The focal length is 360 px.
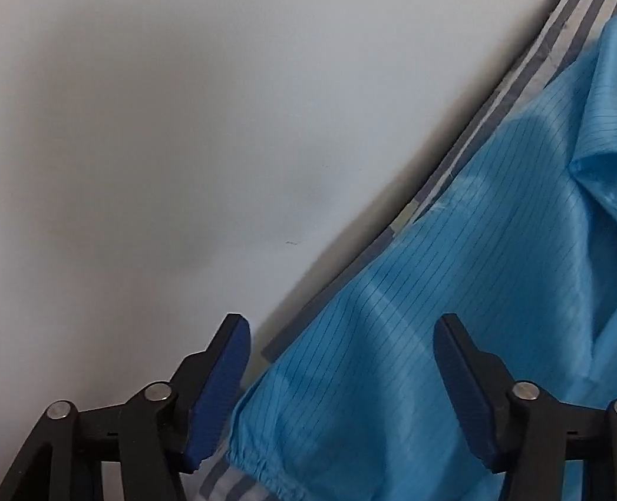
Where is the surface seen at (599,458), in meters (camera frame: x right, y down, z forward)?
(0.065, 0.050, 0.053)

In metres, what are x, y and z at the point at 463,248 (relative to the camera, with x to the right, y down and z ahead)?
(0.081, 0.000, 0.178)

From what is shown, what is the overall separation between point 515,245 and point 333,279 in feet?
0.437

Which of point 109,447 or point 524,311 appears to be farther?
point 524,311

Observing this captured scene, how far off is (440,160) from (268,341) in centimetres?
19.0

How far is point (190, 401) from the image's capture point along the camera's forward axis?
0.078 metres

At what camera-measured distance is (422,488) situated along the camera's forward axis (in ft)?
0.522

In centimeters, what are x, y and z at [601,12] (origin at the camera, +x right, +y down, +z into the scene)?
(25.7, -21.2, 18.8)

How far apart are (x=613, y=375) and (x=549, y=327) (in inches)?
1.90

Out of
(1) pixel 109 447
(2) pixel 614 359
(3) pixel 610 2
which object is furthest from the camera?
(3) pixel 610 2

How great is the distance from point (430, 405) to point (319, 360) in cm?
6.5

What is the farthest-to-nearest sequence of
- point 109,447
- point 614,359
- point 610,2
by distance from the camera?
1. point 610,2
2. point 614,359
3. point 109,447

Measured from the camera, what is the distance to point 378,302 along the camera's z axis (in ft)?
0.605

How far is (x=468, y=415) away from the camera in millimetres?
80

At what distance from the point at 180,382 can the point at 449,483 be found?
0.515 feet

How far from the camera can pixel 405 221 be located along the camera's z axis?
24.0 cm

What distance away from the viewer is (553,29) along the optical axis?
21.2cm

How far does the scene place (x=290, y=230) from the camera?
0.280 metres

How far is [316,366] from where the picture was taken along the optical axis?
0.639 ft

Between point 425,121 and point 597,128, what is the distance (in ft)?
0.451

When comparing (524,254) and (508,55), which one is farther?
(508,55)

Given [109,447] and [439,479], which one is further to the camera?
[439,479]

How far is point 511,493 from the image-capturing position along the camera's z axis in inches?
1.75
